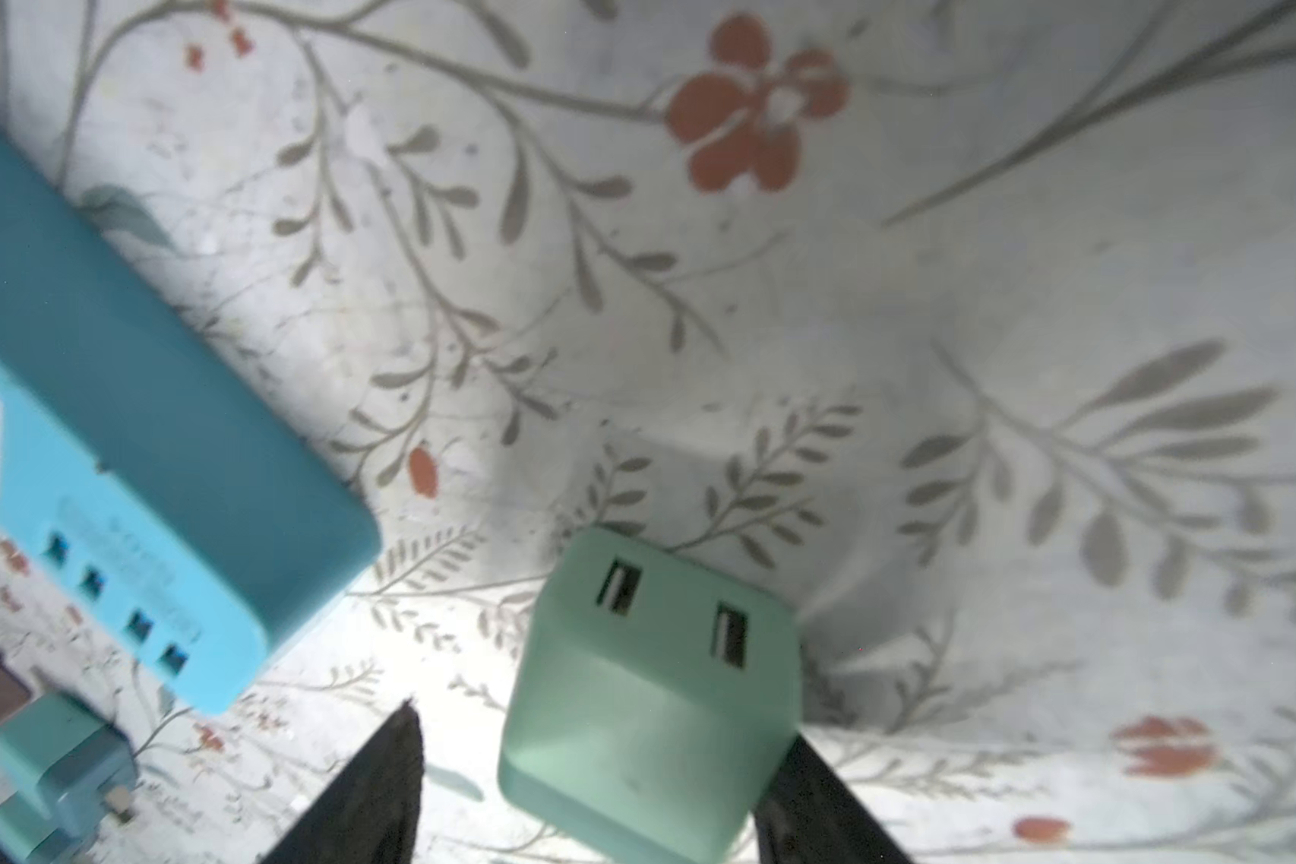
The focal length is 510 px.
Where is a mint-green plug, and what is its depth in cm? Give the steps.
Position in the image: (649, 712)
Edge pixels: (573, 838), (720, 572)
Size in pixels = √((720 - 573)² + (838 - 572)²) = 304 px
Actual size ≈ 4.8 cm
Distance = focal length × actual size / size in pixels = 510 × 4.8 / 304 = 8.1 cm
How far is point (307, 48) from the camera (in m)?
0.077
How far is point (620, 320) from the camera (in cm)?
7.7
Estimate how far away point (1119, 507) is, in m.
0.065
